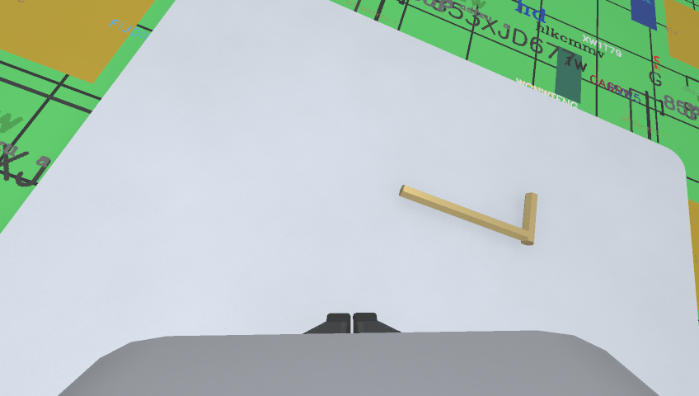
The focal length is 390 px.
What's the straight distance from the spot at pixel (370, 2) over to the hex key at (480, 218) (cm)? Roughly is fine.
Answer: About 12 cm apart.
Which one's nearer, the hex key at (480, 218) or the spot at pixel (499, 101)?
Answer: The hex key at (480, 218) is the nearer one.
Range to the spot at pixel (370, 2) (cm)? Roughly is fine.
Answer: It's roughly 20 cm from the lens.
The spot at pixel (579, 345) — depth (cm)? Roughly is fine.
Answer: 7 cm from the camera.
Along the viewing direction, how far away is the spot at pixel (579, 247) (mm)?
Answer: Somewhere near 169 mm.
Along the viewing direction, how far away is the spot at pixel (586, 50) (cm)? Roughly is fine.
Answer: Around 22 cm.
